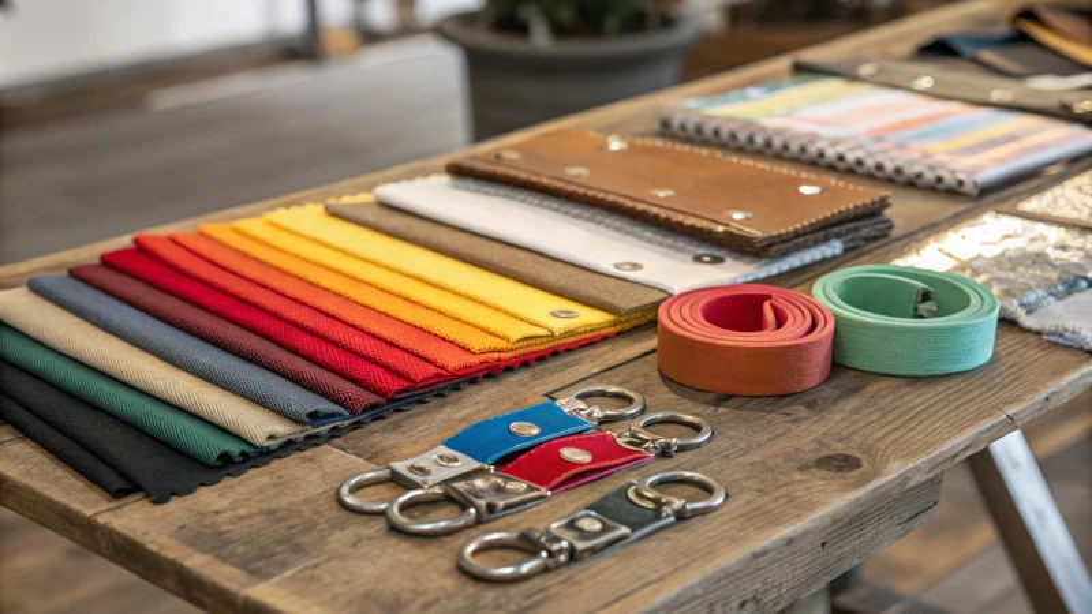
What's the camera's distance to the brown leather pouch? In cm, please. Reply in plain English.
The depth is 103.5 centimetres.
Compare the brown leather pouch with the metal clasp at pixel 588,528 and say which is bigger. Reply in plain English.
It'd be the brown leather pouch.
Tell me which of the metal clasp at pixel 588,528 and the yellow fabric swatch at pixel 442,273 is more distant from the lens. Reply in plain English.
Probably the yellow fabric swatch.
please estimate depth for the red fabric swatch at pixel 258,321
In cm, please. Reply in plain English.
It's roughly 92.7 centimetres from the lens.
